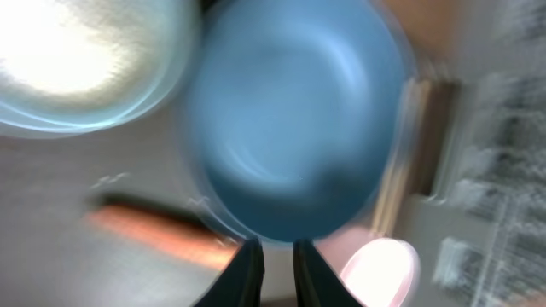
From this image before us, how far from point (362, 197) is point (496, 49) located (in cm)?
22.5

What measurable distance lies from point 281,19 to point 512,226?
0.975 feet

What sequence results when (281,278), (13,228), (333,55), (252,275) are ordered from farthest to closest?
1. (281,278)
2. (333,55)
3. (13,228)
4. (252,275)

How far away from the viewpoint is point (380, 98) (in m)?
0.255

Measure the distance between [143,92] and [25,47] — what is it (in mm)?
61

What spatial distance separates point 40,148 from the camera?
174 mm

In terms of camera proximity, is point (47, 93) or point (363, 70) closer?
point (47, 93)

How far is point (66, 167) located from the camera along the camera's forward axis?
0.182 meters

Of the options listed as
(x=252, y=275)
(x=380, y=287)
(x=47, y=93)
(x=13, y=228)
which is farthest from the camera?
(x=380, y=287)

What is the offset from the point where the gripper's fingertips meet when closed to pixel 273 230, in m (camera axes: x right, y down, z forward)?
(-0.001, 0.028, 0.128)

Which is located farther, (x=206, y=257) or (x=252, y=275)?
(x=206, y=257)

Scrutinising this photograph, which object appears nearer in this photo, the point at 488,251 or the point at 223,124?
the point at 223,124

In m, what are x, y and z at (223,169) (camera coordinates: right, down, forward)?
(-0.042, 0.013, 0.228)

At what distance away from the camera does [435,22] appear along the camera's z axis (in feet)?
1.057

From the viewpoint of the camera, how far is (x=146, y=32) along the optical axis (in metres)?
0.178

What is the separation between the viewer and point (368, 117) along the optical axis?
10.41 inches

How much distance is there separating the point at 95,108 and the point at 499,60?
1.240 ft

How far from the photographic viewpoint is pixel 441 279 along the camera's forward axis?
0.319 m

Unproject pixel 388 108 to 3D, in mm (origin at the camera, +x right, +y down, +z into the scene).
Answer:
(104, -41, 253)

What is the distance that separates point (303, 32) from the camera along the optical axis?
23.5 centimetres

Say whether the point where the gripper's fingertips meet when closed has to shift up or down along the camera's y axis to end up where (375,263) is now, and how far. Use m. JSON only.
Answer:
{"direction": "down", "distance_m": 0.054}

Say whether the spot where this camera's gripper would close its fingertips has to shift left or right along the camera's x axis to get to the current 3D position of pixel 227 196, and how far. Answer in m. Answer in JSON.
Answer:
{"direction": "left", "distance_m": 0.036}

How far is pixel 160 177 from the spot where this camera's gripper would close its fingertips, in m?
0.146

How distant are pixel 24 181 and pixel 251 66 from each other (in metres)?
0.173

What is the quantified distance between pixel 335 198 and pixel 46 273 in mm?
230

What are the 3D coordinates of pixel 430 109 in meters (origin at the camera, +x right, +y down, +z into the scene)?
(0.191, -0.055, 0.339)

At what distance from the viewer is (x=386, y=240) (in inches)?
8.61
